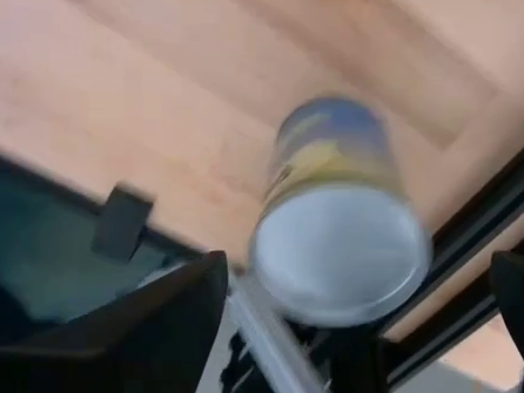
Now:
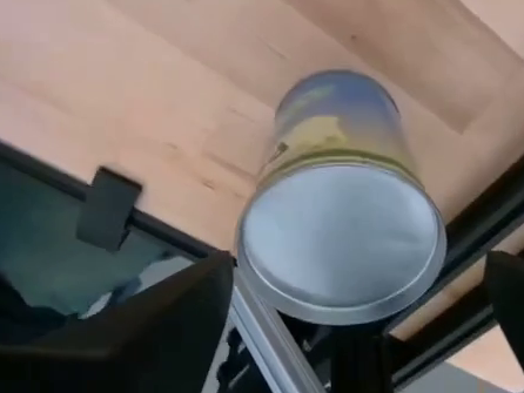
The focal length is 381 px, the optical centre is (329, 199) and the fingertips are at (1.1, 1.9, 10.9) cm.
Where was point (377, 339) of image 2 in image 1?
[373, 341]
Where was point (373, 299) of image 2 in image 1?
[367, 299]
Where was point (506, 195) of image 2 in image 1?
[486, 206]
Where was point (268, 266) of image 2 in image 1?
[276, 275]
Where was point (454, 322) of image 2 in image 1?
[442, 324]
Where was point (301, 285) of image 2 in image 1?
[304, 292]
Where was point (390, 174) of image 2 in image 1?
[381, 194]
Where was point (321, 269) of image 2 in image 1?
[321, 277]
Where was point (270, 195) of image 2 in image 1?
[278, 213]
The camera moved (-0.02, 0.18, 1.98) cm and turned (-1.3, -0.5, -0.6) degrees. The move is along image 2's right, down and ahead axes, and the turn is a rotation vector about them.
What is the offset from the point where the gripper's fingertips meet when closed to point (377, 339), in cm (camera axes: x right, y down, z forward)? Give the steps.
Match in image 1: (373, 341)
Lens distortion: small
With the camera's turn undone = (373, 341) rotated by (1.3, 0.5, 0.6) degrees = (375, 332)
Shift in y = 332 - 339 = -7 px, too small to triangulate
Depth ≈ 26.2 cm
Right of the camera = (x - centre x) × depth / focal length = (377 - 329) × 26.2 / 381 = 3.3 cm
Down from the camera = (y - centre y) × depth / focal length = (339 - 199) × 26.2 / 381 = 9.6 cm
Offset = (right, down, depth) - fingertips = (3.3, 9.6, 26.2) - (1.1, 1.9, 10.9) = (2.2, 7.7, 15.3) cm
Would the fingertips close on that exact spot? no
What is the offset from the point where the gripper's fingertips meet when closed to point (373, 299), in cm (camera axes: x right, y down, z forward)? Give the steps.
Match in image 1: (367, 299)
Lens distortion: small
With the camera's turn undone = (367, 299) rotated by (1.3, 0.5, 0.6) degrees = (369, 290)
Shift in y = 290 - 299 = -9 px, too small to triangulate
Depth ≈ 12.3 cm
Right of the camera = (x - centre x) × depth / focal length = (373 - 329) × 12.3 / 381 = 1.4 cm
Down from the camera = (y - centre y) × depth / focal length = (299 - 199) × 12.3 / 381 = 3.2 cm
Offset = (right, down, depth) - fingertips = (1.4, 3.2, 12.3) - (1.1, 1.9, 10.9) = (0.3, 1.3, 1.4) cm
Would the fingertips close on that exact spot? maybe
